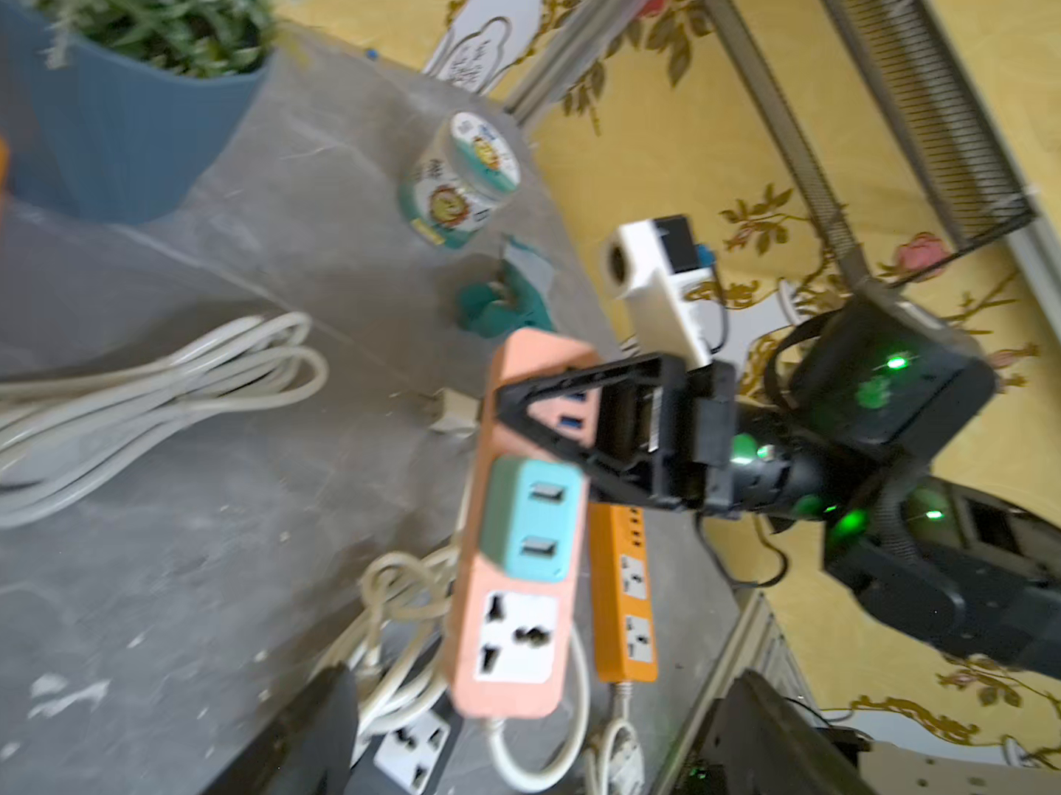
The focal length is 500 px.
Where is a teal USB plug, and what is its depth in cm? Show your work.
Location: (530, 529)
Endpoints: (483, 512), (580, 528)
Apparent size = √((580 - 483)² + (528 - 512)²) = 98 px
True size ≈ 3.9 cm
Distance = focal length × true size / apparent size = 500 × 3.9 / 98 = 19.9 cm
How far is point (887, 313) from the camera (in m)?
0.205
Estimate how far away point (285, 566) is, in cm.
28.4
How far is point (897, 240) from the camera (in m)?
0.532
